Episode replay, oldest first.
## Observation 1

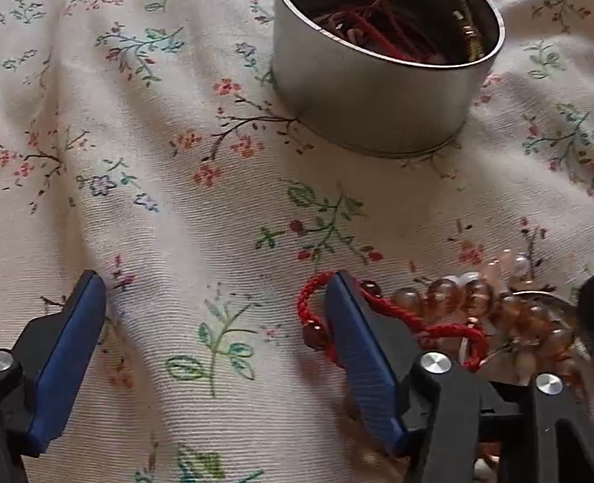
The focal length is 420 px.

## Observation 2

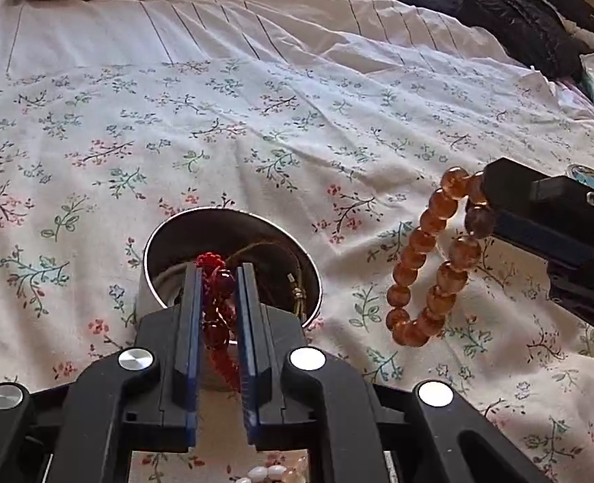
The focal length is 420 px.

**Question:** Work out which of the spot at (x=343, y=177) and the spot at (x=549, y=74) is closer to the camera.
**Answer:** the spot at (x=343, y=177)

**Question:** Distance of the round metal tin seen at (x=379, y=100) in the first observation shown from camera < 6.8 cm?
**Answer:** nope

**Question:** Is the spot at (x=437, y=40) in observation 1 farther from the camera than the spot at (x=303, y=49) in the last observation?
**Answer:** nope

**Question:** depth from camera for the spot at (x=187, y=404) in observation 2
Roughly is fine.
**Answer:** ~7 cm

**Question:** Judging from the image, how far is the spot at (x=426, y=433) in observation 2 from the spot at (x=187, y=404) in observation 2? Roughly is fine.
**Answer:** ~4 cm

